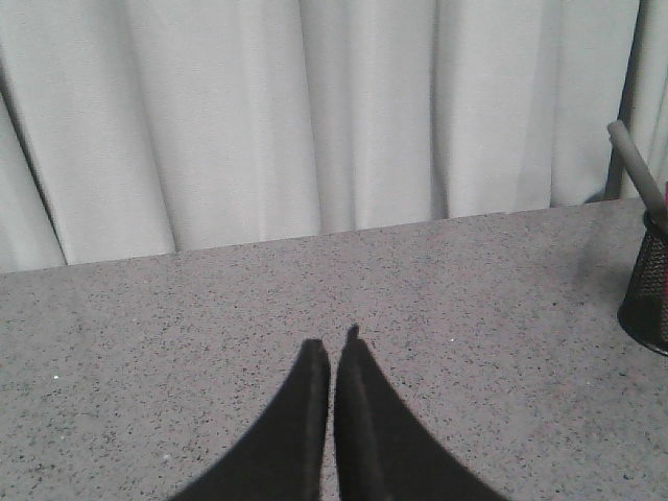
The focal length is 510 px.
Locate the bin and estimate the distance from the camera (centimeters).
<646, 287>, 40.4 centimetres
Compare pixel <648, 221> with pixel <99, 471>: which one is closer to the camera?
The closer one is pixel <99, 471>.
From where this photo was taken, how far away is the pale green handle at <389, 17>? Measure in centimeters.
I don't see a pale green handle.
